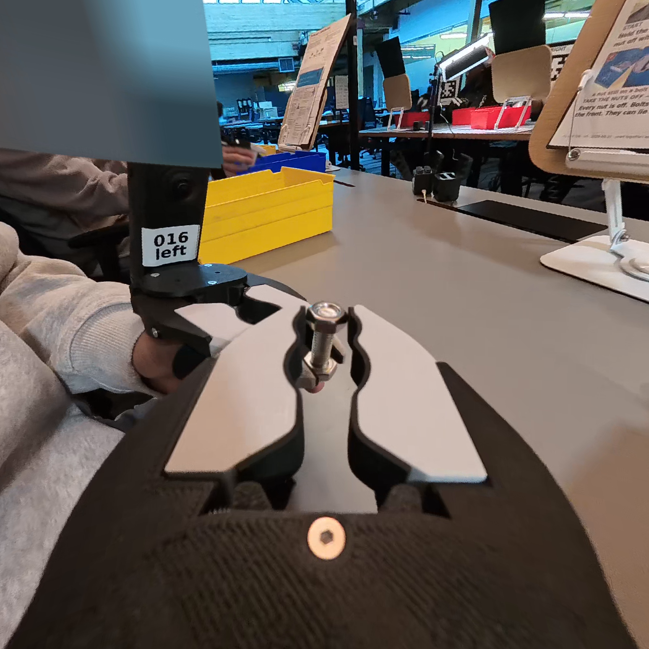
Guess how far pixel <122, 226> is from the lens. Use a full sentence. Along the camera's viewing axis, pixel <122, 226> is 90.7 cm out.
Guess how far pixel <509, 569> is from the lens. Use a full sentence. Along the camera's viewing axis, pixel <509, 569> is 4.7 cm out.
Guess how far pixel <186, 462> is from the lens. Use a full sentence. Along the camera's viewing axis, pixel <186, 462> is 6.6 cm out.
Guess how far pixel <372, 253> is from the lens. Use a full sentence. Along the camera's viewing axis, pixel <372, 253> is 52.1 cm out.
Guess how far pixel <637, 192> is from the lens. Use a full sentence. Along the camera's viewing axis, pixel <637, 192> is 158.3 cm out.
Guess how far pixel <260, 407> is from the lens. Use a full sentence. Along the camera's viewing axis, pixel <260, 407> is 7.9 cm out.
